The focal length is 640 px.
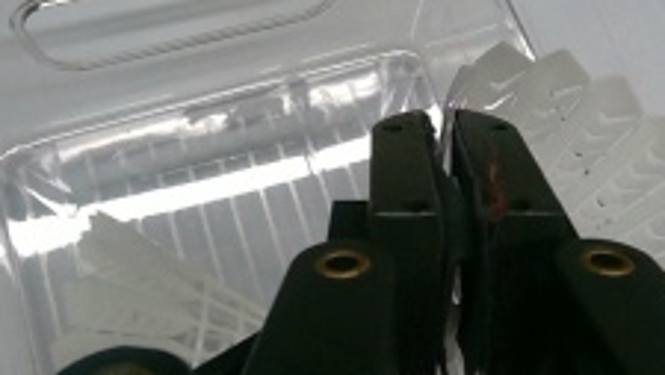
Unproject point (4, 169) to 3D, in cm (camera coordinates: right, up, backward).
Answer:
(-10.7, 0.6, -22.3)

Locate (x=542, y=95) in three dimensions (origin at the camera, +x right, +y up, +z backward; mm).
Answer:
(53, 23, -158)

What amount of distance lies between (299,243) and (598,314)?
15.7 cm

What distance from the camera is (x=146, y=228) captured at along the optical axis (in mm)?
217

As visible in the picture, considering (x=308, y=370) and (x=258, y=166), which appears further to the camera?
(x=258, y=166)

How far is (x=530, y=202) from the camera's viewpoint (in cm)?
8.8

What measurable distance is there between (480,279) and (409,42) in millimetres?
170

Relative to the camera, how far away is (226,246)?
21.6 centimetres

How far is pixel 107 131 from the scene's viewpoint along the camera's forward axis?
0.23 meters

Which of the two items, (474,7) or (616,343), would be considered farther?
(474,7)

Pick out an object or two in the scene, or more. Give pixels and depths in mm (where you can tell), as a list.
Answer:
- white shuttlecock (628,187)
- tray floor (214,217): 219 mm

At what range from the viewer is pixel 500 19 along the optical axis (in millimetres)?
247

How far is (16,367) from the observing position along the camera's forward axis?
20.3 centimetres

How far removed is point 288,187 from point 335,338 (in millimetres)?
159

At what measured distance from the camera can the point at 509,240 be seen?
84 mm

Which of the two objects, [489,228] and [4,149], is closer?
[489,228]

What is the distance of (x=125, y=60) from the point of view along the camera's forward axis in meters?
0.24

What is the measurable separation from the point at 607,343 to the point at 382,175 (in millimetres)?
47
